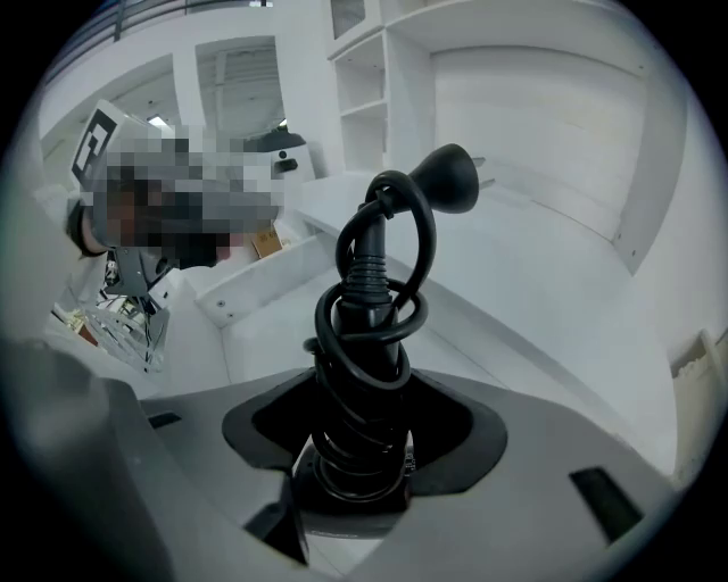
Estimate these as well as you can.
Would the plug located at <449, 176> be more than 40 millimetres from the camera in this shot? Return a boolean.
True
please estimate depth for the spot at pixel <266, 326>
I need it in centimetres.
About 26.9 centimetres.
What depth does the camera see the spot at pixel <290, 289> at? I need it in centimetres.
About 33.3 centimetres.
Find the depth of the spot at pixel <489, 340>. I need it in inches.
About 6.5 inches.
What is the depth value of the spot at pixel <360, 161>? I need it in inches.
About 26.8 inches.
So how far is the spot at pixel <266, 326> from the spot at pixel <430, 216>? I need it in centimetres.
About 29.4 centimetres.
